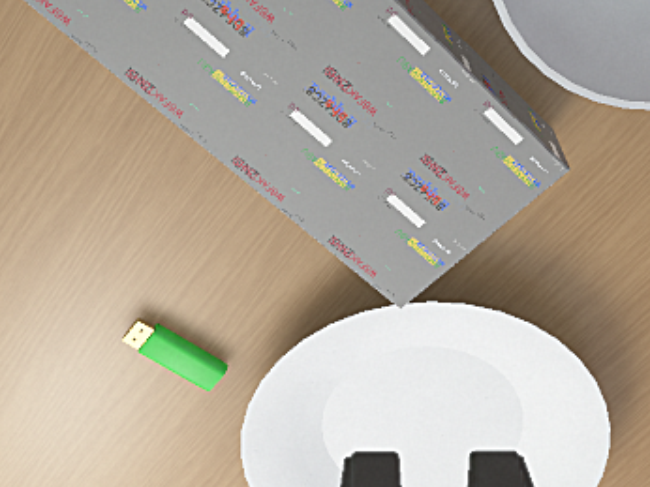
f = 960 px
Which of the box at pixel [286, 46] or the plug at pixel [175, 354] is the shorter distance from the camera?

box

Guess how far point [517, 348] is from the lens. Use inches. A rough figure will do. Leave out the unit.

17

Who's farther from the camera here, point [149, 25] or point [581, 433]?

point [581, 433]

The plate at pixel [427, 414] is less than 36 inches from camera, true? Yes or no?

yes

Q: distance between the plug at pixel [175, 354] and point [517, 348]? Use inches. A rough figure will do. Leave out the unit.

6

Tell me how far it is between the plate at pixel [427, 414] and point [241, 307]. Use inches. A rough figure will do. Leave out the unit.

4

